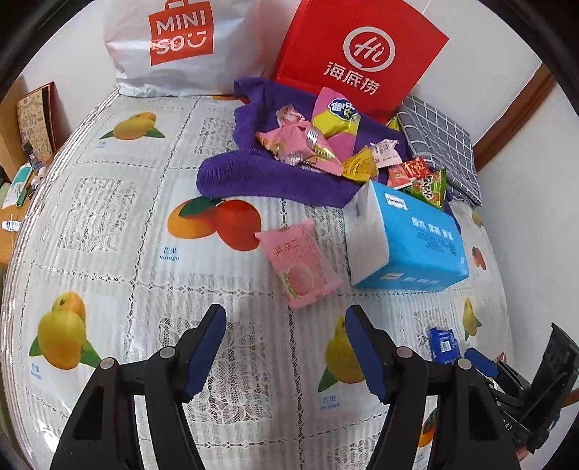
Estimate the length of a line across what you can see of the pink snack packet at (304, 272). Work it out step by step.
Actual size ≈ 6.3 cm
Edge pixels: (284, 228), (317, 299)
Apparent size = √((317 - 284)² + (299 - 228)²) = 78 px
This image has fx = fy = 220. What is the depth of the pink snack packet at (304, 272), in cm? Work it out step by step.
Depth = focal length · actual size / apparent size = 220 · 6.3 / 78 = 17.8 cm
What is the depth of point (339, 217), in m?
0.234
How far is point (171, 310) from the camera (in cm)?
14.3
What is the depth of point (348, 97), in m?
0.302
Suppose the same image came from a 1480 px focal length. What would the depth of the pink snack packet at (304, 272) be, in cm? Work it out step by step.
Depth = focal length · actual size / apparent size = 1480 · 6.3 / 78 = 119.5 cm
